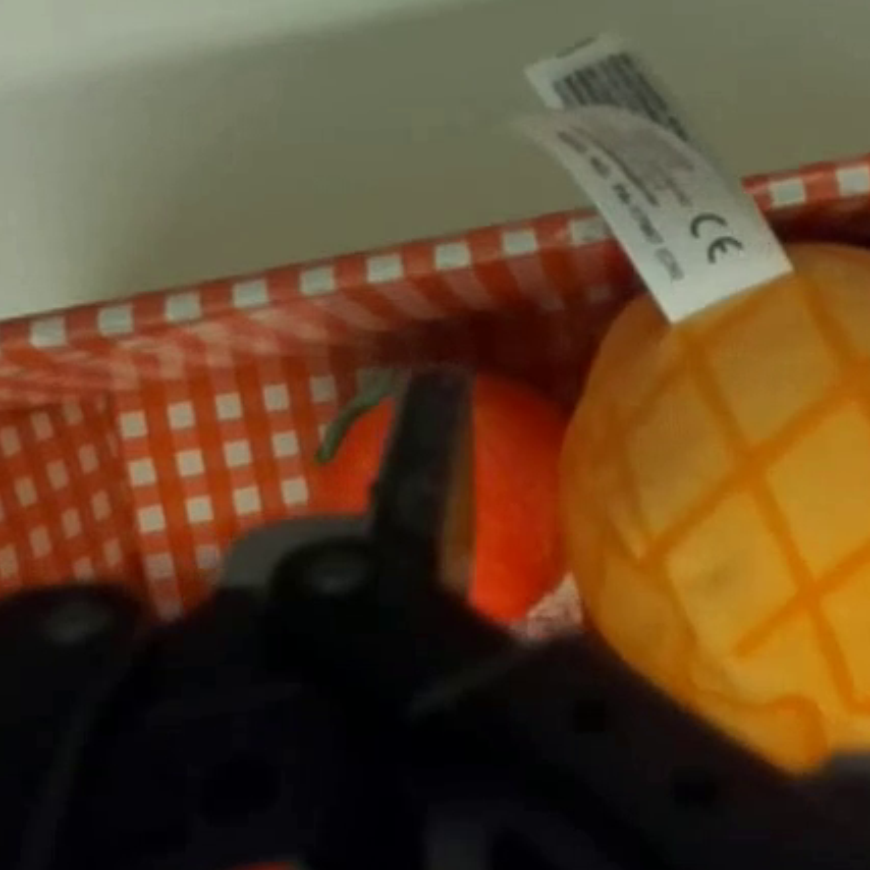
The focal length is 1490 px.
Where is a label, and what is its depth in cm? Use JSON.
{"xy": [679, 212], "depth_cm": 21.3}
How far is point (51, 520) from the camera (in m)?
0.301
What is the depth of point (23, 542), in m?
0.292
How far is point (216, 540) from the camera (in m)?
0.327
